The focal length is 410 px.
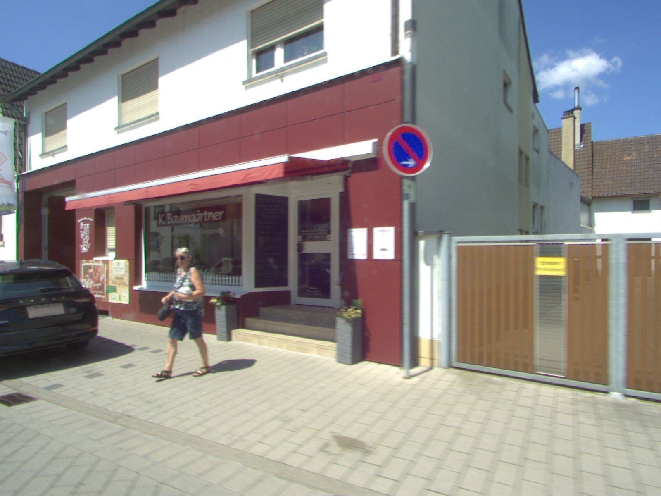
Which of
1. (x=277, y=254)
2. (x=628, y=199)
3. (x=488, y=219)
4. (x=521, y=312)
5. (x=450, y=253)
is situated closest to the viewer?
(x=521, y=312)

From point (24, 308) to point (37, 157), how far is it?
33.4 feet

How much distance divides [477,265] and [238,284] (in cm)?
436

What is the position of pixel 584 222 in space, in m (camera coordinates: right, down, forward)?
(13.53, -1.32, 21.53)

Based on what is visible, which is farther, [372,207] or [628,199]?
[628,199]

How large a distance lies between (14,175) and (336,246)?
1213 centimetres

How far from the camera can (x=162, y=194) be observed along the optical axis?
630 centimetres

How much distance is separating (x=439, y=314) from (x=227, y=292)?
3.85 meters

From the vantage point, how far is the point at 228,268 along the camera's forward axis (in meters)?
8.00

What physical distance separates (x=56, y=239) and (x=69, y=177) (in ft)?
12.1

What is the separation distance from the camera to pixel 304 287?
9.42 meters

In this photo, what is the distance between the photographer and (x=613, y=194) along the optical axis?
72.8 ft

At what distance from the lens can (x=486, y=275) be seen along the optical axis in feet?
16.6

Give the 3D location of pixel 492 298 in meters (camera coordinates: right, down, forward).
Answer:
(2.01, 0.60, 5.01)

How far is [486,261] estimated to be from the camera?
201 inches

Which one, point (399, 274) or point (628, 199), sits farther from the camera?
point (628, 199)

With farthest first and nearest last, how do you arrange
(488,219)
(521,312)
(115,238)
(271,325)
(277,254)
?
(115,238)
(488,219)
(277,254)
(271,325)
(521,312)

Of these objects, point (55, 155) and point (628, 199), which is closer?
point (55, 155)

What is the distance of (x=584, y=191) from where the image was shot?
23018 millimetres

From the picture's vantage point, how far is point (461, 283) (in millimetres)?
5261

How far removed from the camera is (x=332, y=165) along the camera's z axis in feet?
20.2

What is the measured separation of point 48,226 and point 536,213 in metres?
16.8

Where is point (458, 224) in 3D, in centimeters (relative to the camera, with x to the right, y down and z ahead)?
(232, -40, 730)
